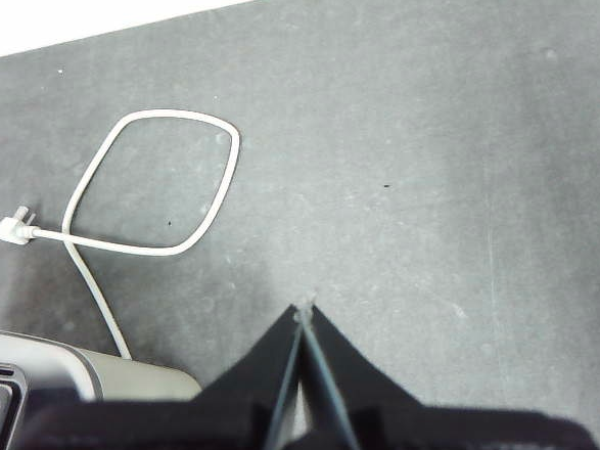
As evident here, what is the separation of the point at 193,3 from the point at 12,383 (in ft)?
1.606

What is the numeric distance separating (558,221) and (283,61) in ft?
1.083

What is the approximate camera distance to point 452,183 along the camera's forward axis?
43.0cm

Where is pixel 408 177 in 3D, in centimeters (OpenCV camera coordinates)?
(10.4, -4.6, 44.2)

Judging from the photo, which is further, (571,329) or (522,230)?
(522,230)

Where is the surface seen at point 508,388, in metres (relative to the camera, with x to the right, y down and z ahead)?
(0.163, 0.127, 0.358)

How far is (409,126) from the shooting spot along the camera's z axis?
1.518 feet

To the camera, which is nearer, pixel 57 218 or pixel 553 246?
pixel 553 246

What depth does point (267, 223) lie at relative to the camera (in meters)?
0.454

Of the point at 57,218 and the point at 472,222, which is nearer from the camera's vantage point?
the point at 472,222

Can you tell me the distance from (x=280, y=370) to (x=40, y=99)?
607mm

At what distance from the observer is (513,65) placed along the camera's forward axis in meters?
0.464

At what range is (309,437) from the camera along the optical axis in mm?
87

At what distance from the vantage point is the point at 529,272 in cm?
38.6

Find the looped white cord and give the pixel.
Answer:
[154, 185]

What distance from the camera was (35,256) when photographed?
0.500 m

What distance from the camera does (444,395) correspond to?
365mm

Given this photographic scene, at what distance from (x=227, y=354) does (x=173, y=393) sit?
0.287 ft
